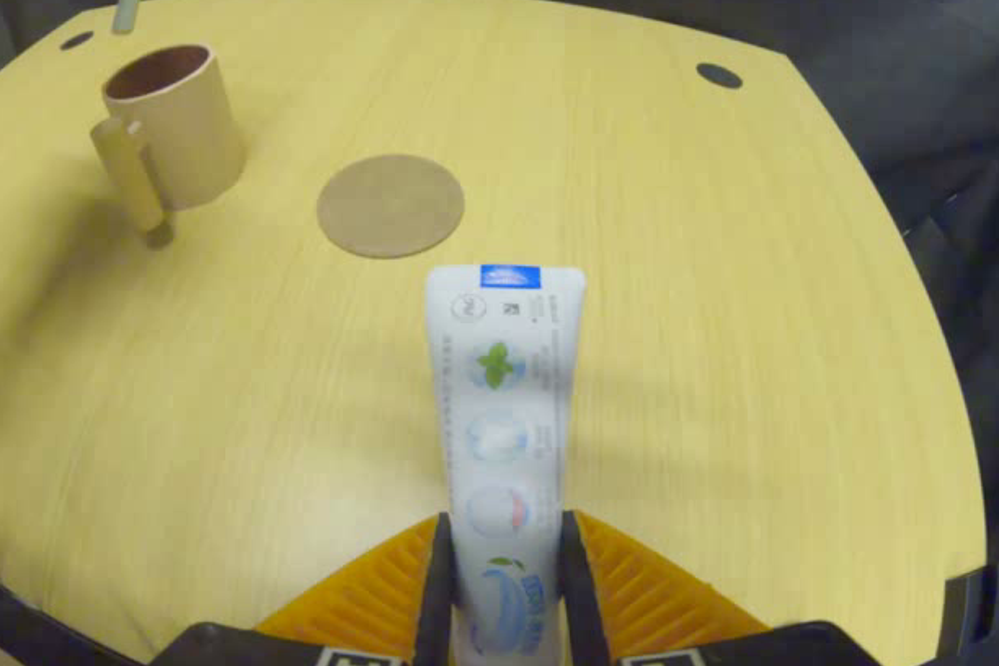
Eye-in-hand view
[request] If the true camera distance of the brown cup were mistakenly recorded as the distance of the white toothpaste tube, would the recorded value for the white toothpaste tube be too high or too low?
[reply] Too high
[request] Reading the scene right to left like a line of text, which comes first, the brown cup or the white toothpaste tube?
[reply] The white toothpaste tube
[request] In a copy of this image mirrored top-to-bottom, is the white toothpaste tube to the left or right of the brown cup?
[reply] Right
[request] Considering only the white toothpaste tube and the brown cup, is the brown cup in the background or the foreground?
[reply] The background
